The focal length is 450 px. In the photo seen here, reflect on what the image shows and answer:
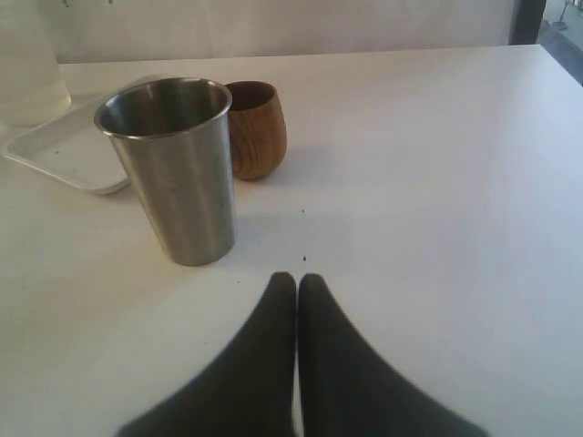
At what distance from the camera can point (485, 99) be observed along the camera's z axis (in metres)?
0.540

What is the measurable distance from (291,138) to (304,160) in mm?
51

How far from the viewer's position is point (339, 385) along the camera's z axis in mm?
68

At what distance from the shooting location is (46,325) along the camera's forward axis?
31.0 centimetres

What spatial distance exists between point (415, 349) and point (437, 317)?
0.098 feet

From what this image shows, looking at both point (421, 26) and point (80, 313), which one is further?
point (421, 26)

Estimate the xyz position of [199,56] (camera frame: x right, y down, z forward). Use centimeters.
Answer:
(-14.9, -23.5, 74.5)

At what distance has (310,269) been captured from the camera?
33.4cm

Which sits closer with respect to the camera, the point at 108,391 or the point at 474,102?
the point at 108,391

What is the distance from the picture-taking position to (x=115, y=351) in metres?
0.288

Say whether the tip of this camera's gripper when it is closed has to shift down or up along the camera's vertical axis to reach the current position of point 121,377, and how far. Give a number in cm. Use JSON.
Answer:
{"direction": "down", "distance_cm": 7.4}

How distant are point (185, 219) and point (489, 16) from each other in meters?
0.590

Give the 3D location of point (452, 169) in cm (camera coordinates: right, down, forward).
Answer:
(15.3, -2.8, 42.6)

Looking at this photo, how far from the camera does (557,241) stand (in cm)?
33.8

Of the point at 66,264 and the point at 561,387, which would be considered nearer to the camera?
the point at 561,387

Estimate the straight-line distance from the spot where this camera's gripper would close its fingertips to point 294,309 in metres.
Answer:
0.026

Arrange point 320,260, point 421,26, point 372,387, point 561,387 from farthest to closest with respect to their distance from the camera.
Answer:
point 421,26 → point 320,260 → point 561,387 → point 372,387

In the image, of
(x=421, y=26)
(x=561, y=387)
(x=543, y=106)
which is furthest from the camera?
(x=421, y=26)

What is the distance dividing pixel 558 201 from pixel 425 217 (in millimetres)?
111

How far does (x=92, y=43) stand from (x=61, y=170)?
36.2 centimetres

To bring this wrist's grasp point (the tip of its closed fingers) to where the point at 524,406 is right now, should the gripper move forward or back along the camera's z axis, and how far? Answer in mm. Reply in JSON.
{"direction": "forward", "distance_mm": 120}

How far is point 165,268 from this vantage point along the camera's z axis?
13.68 inches

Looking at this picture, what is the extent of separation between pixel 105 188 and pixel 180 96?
15.3 cm

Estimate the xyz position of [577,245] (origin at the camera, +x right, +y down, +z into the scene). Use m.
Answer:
(0.211, 0.034, 0.333)

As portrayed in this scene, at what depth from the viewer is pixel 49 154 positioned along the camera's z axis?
505mm

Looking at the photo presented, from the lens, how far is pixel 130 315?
1.021 feet

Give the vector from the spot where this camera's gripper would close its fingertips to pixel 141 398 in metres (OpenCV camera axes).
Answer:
(-0.087, 0.081, 0.140)
